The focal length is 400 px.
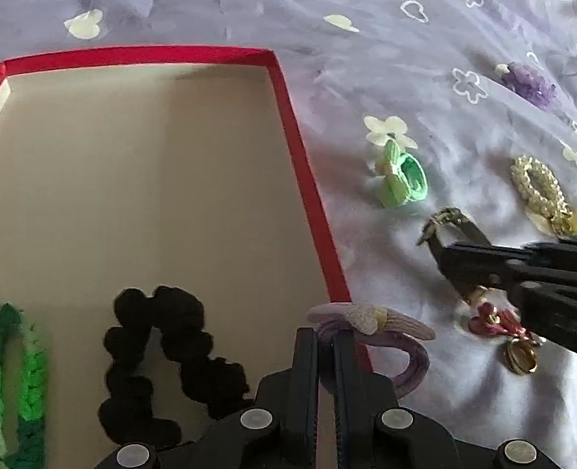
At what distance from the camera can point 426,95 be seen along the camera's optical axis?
32.6 centimetres

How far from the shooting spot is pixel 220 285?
18.6cm

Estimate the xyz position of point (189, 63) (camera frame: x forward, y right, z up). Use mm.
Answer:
(267, -73, 123)

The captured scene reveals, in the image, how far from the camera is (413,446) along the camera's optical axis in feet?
0.221

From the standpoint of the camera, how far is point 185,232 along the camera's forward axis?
0.200 metres

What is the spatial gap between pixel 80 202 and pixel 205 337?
0.369 ft

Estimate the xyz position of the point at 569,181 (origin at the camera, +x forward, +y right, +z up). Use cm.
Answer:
(32.2, 27.5, 5.4)

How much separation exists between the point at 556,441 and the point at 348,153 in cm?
22.2

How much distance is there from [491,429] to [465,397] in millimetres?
22

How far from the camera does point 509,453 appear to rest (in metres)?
0.061

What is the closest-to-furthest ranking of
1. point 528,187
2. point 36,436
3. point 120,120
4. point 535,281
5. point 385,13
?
point 36,436 < point 535,281 < point 120,120 < point 528,187 < point 385,13

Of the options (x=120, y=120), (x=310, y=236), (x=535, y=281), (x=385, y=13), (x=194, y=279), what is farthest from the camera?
(x=385, y=13)

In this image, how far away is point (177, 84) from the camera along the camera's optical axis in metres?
0.265

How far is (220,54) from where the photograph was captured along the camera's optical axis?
0.267 meters

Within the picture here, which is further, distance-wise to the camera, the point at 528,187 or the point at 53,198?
the point at 528,187

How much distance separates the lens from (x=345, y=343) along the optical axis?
111 mm

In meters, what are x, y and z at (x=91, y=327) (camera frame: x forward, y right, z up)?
(0.159, -0.088, -0.040)

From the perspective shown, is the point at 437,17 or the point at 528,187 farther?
the point at 437,17

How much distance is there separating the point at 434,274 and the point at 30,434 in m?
0.220

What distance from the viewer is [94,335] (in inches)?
6.21

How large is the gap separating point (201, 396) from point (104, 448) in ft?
0.159

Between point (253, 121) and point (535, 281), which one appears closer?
point (535, 281)

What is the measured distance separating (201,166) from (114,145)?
0.058 metres
